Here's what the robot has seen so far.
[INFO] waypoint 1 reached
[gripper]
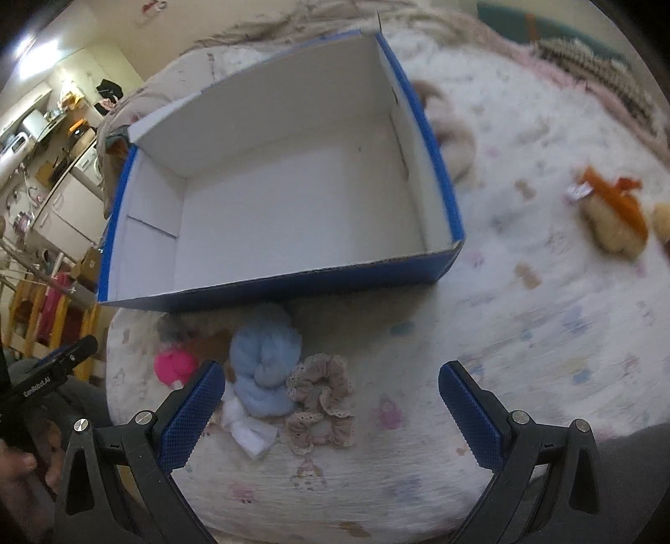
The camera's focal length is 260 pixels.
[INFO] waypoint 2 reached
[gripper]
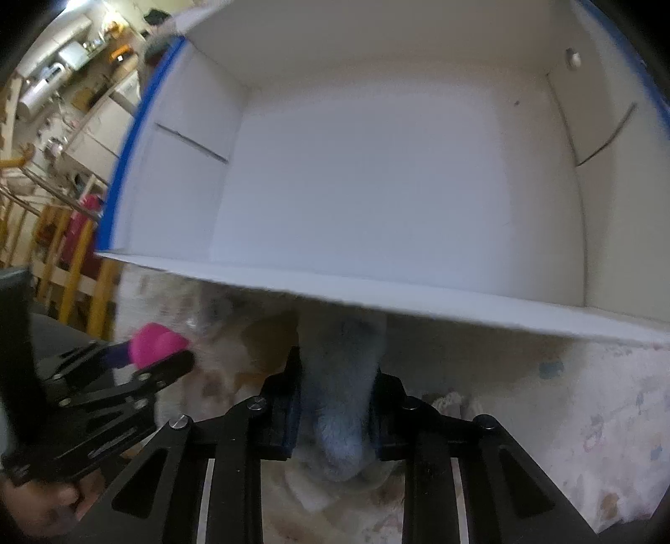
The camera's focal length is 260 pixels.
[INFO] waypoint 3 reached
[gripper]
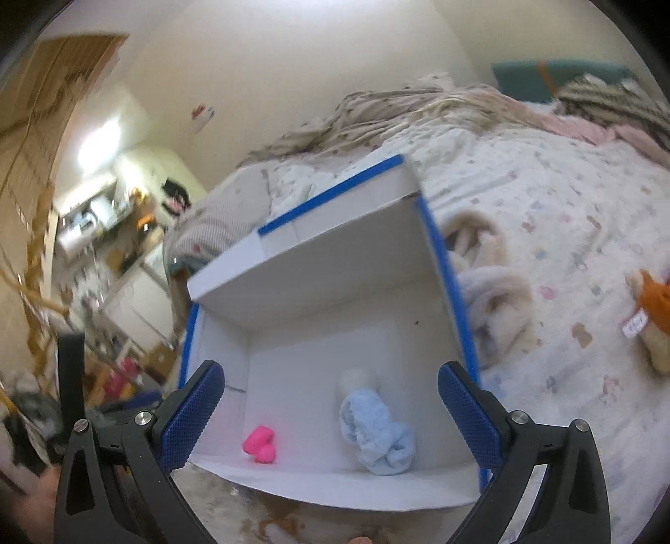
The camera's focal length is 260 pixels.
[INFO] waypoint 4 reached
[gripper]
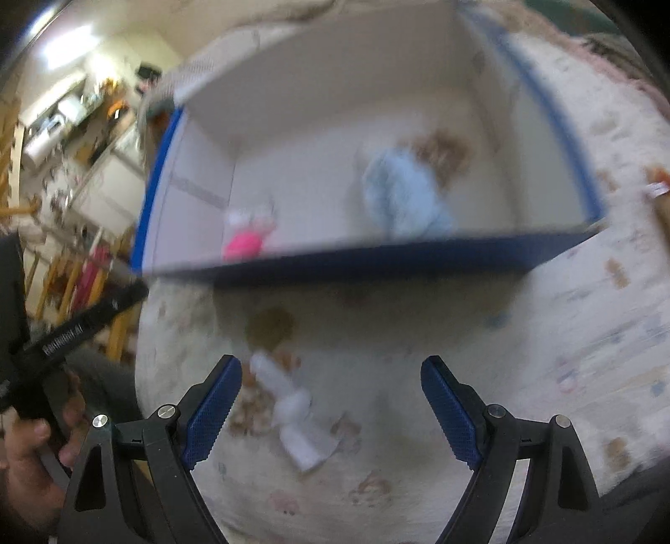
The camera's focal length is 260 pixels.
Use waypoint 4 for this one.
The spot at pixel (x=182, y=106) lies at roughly 221 mm from the camera.
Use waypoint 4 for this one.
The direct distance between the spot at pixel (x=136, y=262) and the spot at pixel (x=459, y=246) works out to 265 mm.
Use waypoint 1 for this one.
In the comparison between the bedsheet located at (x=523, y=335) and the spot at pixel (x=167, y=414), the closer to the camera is the spot at pixel (x=167, y=414).
